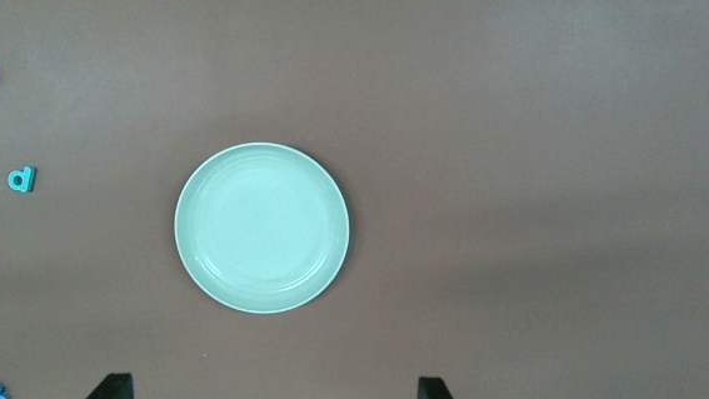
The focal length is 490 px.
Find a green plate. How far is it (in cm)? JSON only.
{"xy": [263, 228], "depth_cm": 56.9}
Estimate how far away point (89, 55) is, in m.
0.544
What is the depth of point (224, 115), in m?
0.553
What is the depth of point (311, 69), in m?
0.541
